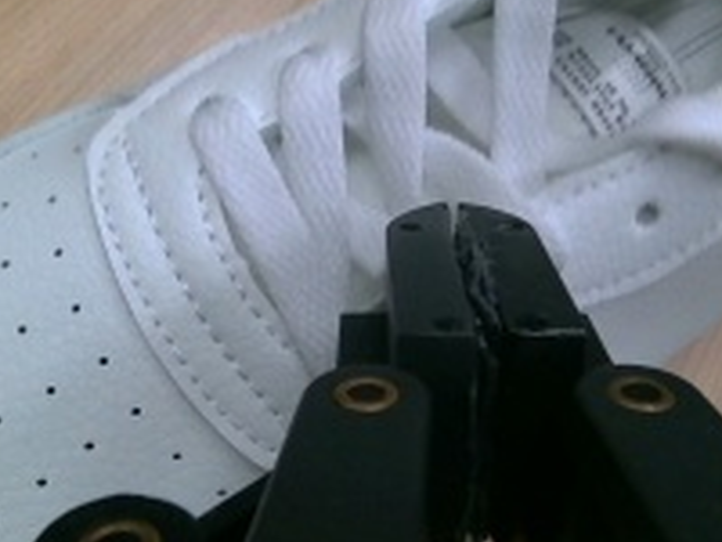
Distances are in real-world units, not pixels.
The straight-line distance between the spot at pixel (431, 211) and the spot at pixel (637, 464) is 5.4 centimeters.
From the viewpoint of this photo, the spot at pixel (261, 269) is 12.0 centimeters away.
The extra depth of the spot at pixel (106, 323) over the spot at pixel (637, 464) is 6.7 centimeters.
The distance between the lens and the spot at pixel (640, 540) is 6.0 centimeters.
Seen from the camera, the spot at pixel (720, 272) lies at a depth of 14.2 centimeters.
Looking through the camera, the spot at pixel (619, 330) is about 14.7 centimeters away.
